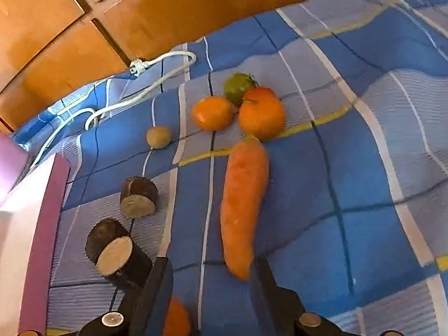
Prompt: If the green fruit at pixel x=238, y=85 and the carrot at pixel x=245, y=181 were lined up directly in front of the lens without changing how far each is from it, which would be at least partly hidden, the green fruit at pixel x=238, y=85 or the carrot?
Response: the green fruit

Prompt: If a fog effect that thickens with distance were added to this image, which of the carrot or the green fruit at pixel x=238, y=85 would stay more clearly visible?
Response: the carrot

